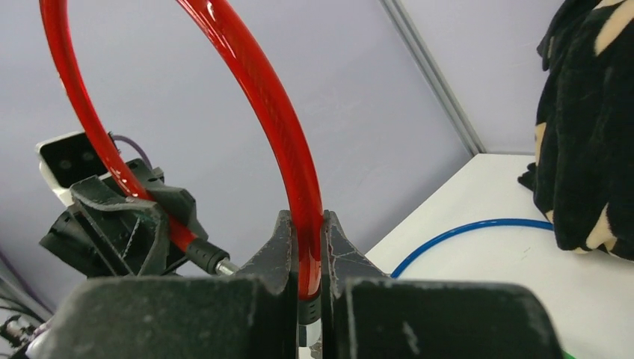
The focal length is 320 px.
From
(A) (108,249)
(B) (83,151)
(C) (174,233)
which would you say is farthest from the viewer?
(B) (83,151)

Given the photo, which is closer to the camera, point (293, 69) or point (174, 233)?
point (174, 233)

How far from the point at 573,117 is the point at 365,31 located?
51.6 centimetres

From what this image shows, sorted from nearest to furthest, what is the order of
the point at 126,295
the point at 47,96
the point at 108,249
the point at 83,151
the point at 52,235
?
the point at 126,295 → the point at 108,249 → the point at 83,151 → the point at 52,235 → the point at 47,96

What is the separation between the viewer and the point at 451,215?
0.716 meters

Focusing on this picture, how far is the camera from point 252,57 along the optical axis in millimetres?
100

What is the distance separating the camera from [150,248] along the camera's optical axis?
236 mm

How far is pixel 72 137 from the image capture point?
0.895 feet

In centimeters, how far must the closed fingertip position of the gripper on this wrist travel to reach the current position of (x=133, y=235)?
15.4

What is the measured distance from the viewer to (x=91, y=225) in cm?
26.4

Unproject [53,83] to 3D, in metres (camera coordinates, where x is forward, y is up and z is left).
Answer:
(0.620, 0.188, 0.507)

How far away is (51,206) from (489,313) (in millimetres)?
821

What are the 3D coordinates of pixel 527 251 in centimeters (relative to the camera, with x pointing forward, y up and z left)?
(51.5, -11.4, -34.1)

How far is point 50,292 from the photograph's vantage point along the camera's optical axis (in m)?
0.660

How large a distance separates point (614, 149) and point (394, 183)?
0.515 metres

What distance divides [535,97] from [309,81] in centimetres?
47.3

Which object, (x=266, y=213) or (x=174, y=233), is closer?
(x=174, y=233)

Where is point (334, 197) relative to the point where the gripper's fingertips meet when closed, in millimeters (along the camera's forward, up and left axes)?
(658, -24, -49)

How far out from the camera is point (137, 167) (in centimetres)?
27.8

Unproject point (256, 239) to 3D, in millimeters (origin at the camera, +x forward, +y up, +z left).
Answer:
(766, -140, 139)

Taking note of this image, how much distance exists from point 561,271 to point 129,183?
0.546m

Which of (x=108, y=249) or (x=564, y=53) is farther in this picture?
(x=564, y=53)

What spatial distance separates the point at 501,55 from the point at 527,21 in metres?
0.090

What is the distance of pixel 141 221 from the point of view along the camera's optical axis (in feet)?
0.717

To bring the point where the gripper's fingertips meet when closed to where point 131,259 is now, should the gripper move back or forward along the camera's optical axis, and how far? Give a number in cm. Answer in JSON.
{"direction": "forward", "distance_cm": 9.1}

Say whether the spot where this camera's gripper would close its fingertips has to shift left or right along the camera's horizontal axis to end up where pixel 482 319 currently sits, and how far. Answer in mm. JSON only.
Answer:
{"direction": "right", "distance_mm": 18}

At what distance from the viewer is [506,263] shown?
52.0 centimetres
